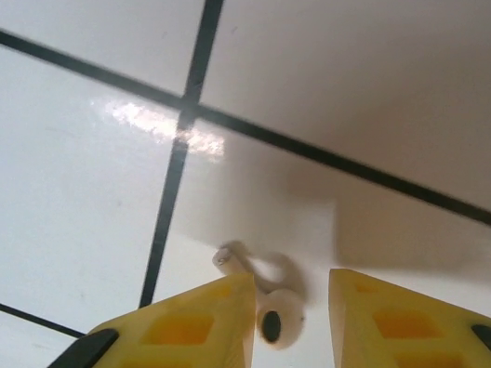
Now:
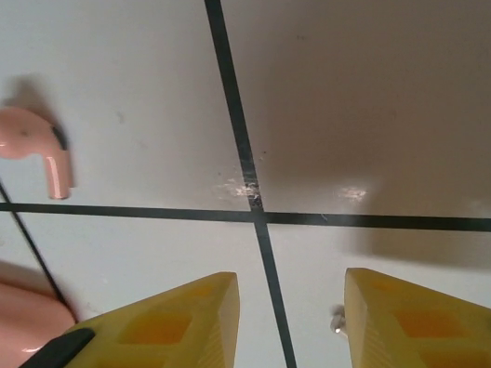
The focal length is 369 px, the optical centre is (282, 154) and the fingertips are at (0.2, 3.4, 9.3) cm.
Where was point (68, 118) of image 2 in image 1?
out of view
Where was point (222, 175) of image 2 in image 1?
[168, 37]
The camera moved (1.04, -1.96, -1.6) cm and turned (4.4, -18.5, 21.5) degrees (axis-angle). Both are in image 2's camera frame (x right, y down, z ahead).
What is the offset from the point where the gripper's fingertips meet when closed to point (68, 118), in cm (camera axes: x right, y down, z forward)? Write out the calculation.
In image 1: out of view, so can't triangulate
Depth by eye ≈ 10.8 cm
Right of the camera = (x − centre x) × depth / focal length = (68 − 282) × 10.8 / 369 = -6.3 cm
Down from the camera = (y − centre y) × depth / focal length = (118 − 154) × 10.8 / 369 = -1.1 cm
From the fingertips = (right, down, depth) − fingertips = (-6.3, -1.1, 10.8) − (0.2, 3.4, 9.3) = (-6.5, -4.5, 1.5) cm
Between the fingers? no
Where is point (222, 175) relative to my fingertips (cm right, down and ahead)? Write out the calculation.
In image 1: (168, 37)
Lens distortion: small
Without the rotation = (168, 37) rotated by (-4.4, 18.5, -21.5) degrees = (262, 98)
Disparity in y = 98 − 175 = -77 px
Pixels from centre = 98 − 154 = -56 px
Depth = (focal length × move down − pixels from centre × move ahead) / disparity = (369 × (-1.96) − (-56) × (-1.6)) / (-77) = (-723.24 − 89.6) / (-77) = -812.84 / (-77) = 10.6 cm
Right of the camera = (x − centre x) × depth / focal length = (222 − 282) × 10.6 / 369 = -1.7 cm
Down from the camera = (y − centre y) × depth / focal length = (175 − 154) × 10.6 / 369 = 0.6 cm
From the fingertips = (right, down, depth) − fingertips = (-1.7, 0.6, 10.6) − (0.2, 3.4, 9.3) = (-1.9, -2.8, 1.3) cm
Between the fingers? no
